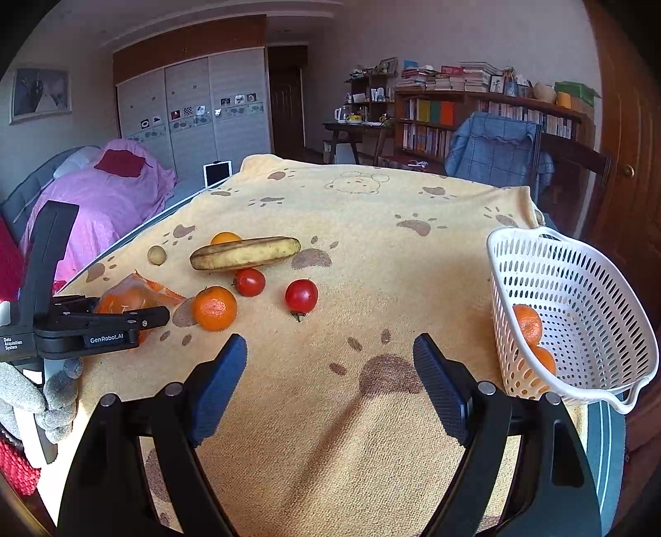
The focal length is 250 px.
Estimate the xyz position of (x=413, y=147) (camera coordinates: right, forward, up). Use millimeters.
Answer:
(715, 1852, 1028)

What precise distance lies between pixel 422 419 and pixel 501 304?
8.8 cm

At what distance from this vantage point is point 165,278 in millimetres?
267

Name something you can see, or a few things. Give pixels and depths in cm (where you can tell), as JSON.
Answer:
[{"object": "blue-draped chair", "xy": [495, 152], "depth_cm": 97.3}, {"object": "white basket", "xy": [586, 289]}, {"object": "pink-covered bed", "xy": [103, 198]}]

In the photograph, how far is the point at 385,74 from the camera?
1.950 m

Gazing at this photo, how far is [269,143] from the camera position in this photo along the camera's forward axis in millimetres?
3394

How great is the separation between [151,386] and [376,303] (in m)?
0.206

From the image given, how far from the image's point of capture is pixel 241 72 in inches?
104.09

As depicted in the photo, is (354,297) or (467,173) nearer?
(354,297)

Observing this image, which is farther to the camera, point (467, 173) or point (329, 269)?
point (467, 173)

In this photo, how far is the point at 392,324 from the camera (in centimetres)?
20.1

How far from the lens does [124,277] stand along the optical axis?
27.0cm

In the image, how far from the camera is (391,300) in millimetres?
223

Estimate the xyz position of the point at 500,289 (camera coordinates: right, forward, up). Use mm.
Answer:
(103, 126, -11)

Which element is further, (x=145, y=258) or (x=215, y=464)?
(x=145, y=258)

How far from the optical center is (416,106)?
1674 mm

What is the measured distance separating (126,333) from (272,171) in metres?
0.498

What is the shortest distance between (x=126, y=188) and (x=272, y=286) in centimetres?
155.2
